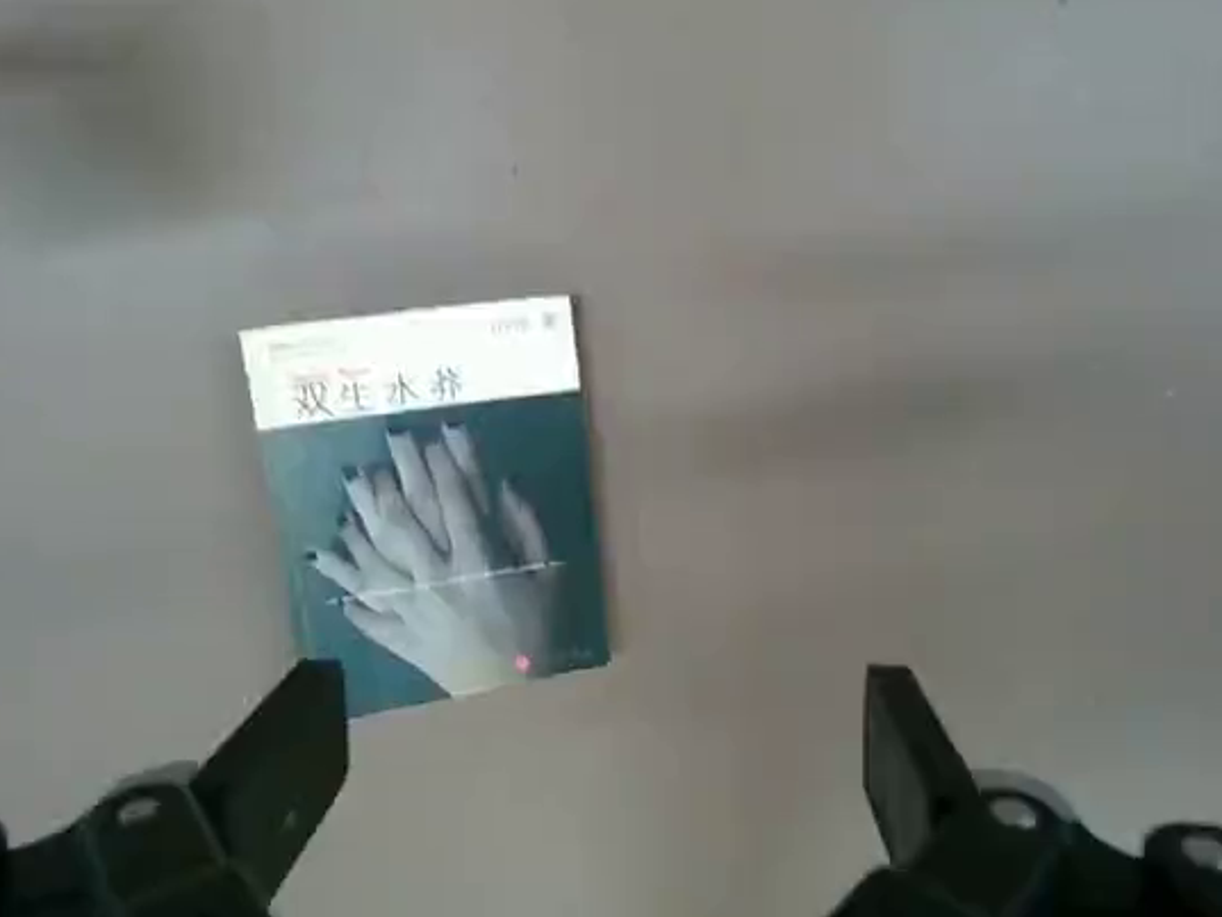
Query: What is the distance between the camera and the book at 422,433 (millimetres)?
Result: 459 millimetres or so.
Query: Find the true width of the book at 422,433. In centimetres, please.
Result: Best guess: 16.1 centimetres.
